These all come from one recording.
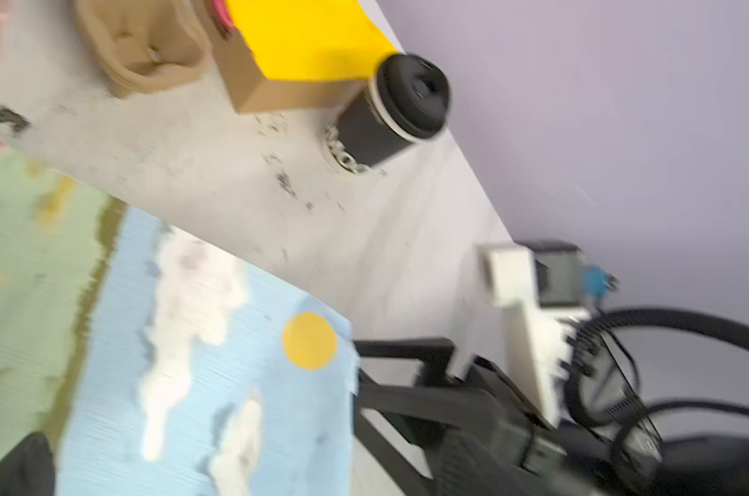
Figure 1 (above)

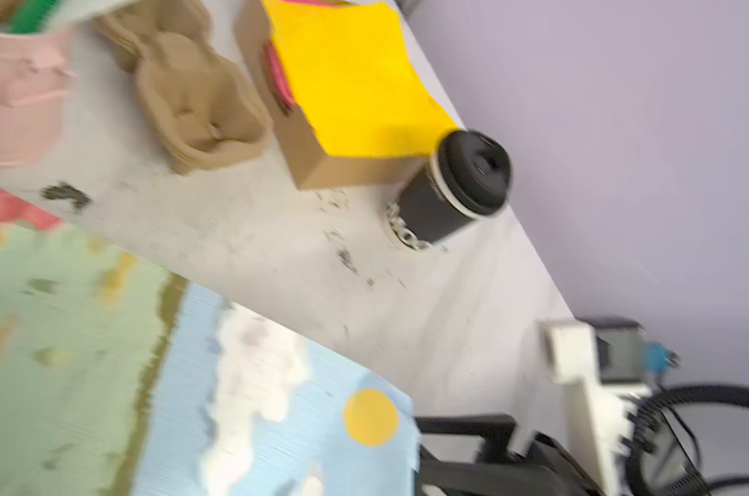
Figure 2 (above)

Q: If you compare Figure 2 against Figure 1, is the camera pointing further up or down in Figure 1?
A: down
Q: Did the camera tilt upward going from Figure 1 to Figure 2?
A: yes
